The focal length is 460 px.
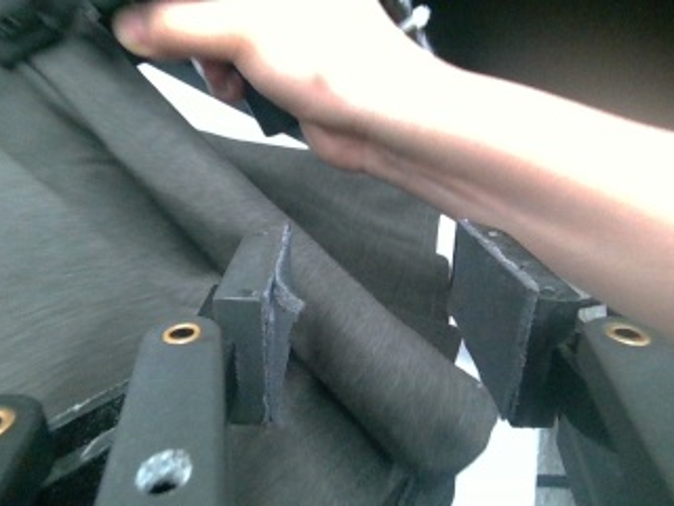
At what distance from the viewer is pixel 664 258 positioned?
15.7cm

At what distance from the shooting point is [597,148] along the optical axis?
0.156m

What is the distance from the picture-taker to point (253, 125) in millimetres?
351

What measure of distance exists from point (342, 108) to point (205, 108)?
0.697ft

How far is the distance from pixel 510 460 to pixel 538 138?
17.4 centimetres

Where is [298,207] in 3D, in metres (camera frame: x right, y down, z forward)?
(-0.025, -0.028, 0.285)

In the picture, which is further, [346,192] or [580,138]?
[346,192]

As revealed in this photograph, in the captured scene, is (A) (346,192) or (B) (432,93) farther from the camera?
(A) (346,192)

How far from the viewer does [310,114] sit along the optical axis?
0.591ft

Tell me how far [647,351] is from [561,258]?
111mm

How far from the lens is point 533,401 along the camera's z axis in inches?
3.38

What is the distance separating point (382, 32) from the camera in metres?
0.175

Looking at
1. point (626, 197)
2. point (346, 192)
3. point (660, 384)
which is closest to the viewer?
point (660, 384)

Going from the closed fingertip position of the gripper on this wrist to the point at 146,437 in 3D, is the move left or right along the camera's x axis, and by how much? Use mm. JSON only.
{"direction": "left", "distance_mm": 29}

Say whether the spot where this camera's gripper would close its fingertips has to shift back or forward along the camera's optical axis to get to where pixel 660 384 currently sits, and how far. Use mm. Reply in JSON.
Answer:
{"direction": "back", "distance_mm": 49}

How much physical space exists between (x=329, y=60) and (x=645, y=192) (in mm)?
118

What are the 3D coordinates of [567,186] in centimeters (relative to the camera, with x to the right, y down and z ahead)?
(7.9, -2.3, 15.8)

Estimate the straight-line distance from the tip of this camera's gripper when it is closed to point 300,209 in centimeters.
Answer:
17.8

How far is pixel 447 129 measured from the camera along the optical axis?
0.163 meters

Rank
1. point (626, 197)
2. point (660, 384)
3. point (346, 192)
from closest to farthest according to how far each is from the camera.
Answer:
point (660, 384)
point (626, 197)
point (346, 192)

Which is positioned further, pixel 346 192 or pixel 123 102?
pixel 346 192

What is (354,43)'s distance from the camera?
0.563 feet

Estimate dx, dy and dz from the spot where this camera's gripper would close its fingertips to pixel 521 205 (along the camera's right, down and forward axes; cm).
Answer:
(6.0, -1.9, 5.8)

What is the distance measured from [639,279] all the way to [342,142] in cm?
12.2

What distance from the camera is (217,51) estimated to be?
0.180 meters

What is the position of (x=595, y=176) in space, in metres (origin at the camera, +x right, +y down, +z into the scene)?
(0.087, -0.026, 0.155)

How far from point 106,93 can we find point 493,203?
0.566 feet
